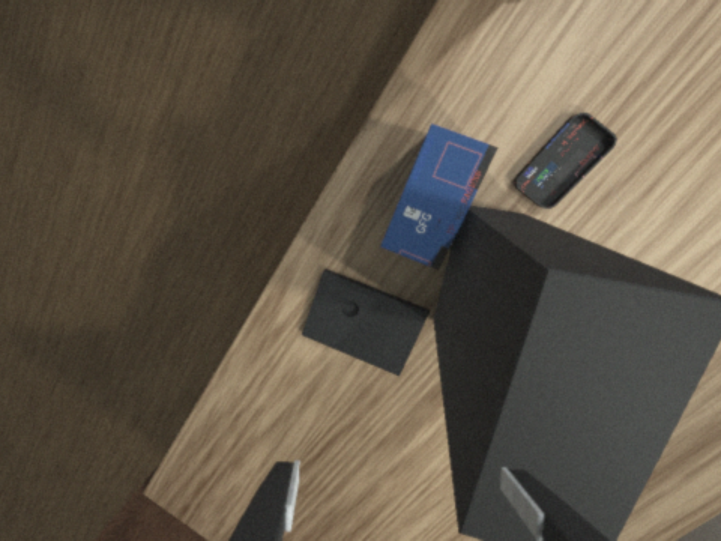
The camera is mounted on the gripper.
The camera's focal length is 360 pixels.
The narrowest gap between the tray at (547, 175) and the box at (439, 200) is 41 millimeters.
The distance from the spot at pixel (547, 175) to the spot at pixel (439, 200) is 135 millimeters.
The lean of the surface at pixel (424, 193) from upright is 90°.
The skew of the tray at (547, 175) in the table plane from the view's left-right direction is 52°.
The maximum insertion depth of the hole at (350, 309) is 8 millimeters.
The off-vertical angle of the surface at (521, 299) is 0°.
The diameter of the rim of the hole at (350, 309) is 21 millimeters.
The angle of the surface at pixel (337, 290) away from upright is 90°.
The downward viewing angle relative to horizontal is 72°.
